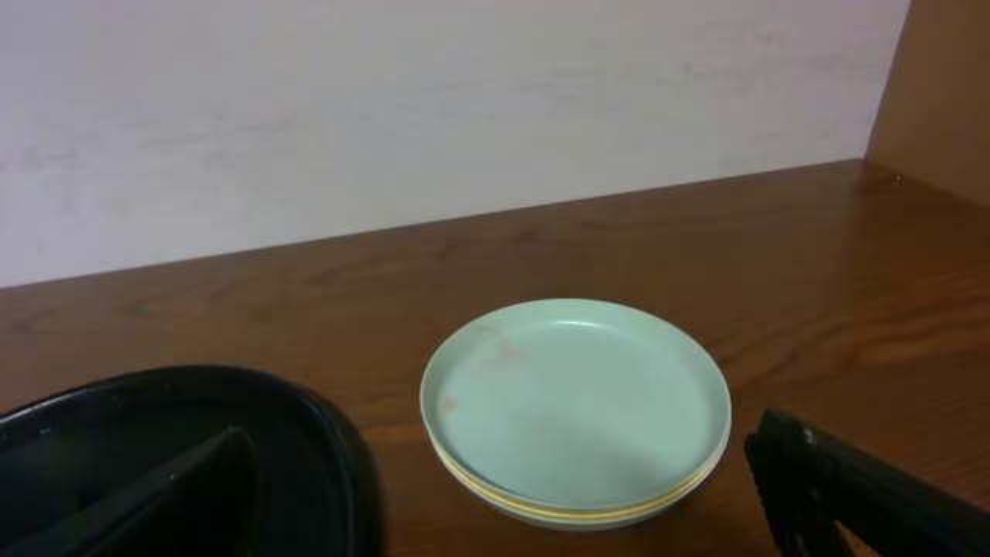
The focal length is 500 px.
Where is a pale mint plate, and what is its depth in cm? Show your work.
Location: (576, 403)
Edges: (423, 411), (730, 411)
Size in pixels = 730 - 423 = 307 px
Actual size ≈ 18.4 cm
Distance from the camera = focal length · actual size / size in pixels = 500 · 18.4 / 307 = 30.0 cm
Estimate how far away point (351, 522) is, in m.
0.26
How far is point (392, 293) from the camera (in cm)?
48.6
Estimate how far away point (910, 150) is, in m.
0.59
